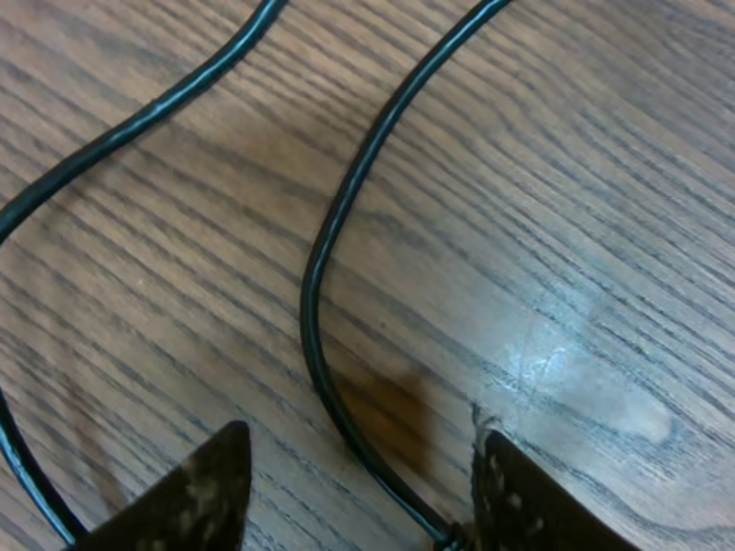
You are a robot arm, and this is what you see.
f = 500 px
Input: Please give distance of the spot at pixel (287, 273) from the spot at pixel (147, 519). Answer in cm. Just the number.
Output: 7.6
Input: please estimate depth for the spot at pixel (697, 361)
Answer in cm. Just the number.
Output: 12.1
Input: Could you estimate how far the spot at pixel (634, 39) is from the camera (cm)? Just the number.
Output: 12.7
Input: Looking at this photo, what's the depth of the spot at pixel (287, 273) (cm)? Just the number.
Output: 12.9
Input: How far apart are the spot at pixel (175, 144) and the spot at pixel (697, 361) in real space, point to point (cm)? Just the number.
Output: 14.5
Input: Camera-wise, the spot at pixel (147, 519) or the spot at pixel (175, 144), which is closer?
Output: spot at pixel (147, 519)
Input: Could you estimate how far the spot at pixel (224, 123) is from the camera (cm)? Just the number.
Output: 13.3
